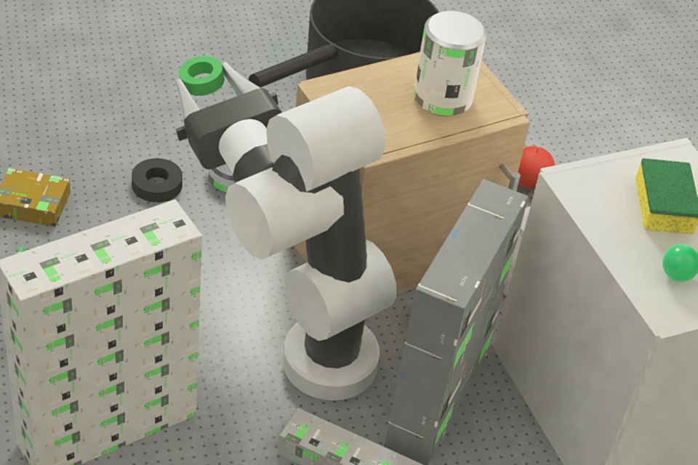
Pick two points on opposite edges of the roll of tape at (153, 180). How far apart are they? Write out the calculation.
Real size: about 6.9 cm
Endpoints: (131, 180), (182, 180)
Size in the image = 182 - 131 = 51 px
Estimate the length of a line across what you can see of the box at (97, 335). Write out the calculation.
Real size: about 20.9 cm
Endpoints: (6, 346), (198, 324)
Size in the image = sqrt((198 - 6)^2 + (346 - 324)^2) = 193 px
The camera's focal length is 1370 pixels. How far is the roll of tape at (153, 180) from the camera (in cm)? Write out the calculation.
Distance from the camera = focal length * real size / size in the image = 1370 * 6.9 / 51 = 185.4 cm
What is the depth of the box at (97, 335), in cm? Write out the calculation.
Distance from the camera = focal length * real size / size in the image = 1370 * 20.9 / 193 = 148.4 cm
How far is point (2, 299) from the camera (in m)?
1.405
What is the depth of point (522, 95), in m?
2.143
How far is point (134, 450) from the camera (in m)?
1.599
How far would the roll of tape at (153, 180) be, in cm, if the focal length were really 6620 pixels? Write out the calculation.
Distance from the camera = focal length * real size / size in the image = 6620 * 6.9 / 51 = 895.6 cm
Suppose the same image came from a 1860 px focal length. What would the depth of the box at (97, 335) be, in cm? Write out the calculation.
Distance from the camera = focal length * real size / size in the image = 1860 * 20.9 / 193 = 201.4 cm
